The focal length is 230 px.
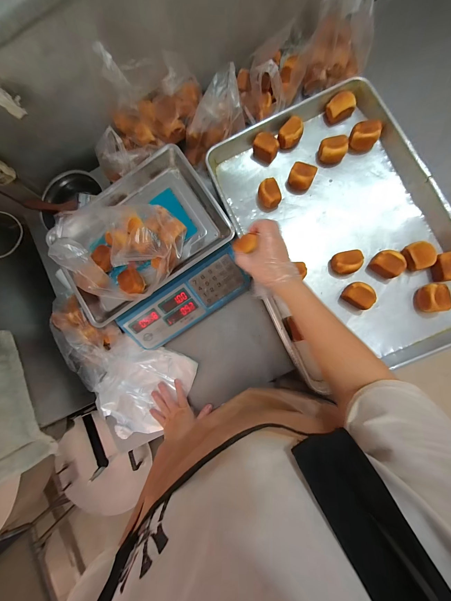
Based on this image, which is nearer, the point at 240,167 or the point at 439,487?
the point at 439,487

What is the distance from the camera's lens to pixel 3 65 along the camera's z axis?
455 mm

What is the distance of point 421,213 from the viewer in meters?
0.52

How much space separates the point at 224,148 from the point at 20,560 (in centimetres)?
160.7

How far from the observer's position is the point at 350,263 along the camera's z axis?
48.9 centimetres

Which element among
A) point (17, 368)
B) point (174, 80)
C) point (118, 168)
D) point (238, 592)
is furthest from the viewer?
point (118, 168)

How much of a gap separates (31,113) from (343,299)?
0.84 meters

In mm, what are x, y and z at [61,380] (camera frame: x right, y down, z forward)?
(-462, 224, 655)

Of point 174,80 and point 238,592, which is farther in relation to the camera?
point 174,80

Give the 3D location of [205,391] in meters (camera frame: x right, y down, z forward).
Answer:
(-0.055, 0.247, 0.630)

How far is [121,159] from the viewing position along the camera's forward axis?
557 millimetres

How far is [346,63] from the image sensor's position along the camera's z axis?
0.57 meters

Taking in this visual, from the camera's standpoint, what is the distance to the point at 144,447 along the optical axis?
0.93 metres

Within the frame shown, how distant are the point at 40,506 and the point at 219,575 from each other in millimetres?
1741

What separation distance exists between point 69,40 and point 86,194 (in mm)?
316

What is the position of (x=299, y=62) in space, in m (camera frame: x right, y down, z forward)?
(0.179, -0.579, 0.565)

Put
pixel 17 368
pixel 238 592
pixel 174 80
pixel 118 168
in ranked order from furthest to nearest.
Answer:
pixel 118 168, pixel 17 368, pixel 174 80, pixel 238 592

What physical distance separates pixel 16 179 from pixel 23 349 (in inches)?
18.01

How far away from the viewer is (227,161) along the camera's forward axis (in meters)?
0.58

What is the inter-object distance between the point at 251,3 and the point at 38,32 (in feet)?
1.60

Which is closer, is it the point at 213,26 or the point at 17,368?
the point at 17,368

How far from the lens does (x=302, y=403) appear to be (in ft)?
1.38

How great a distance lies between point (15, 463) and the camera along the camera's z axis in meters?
0.52
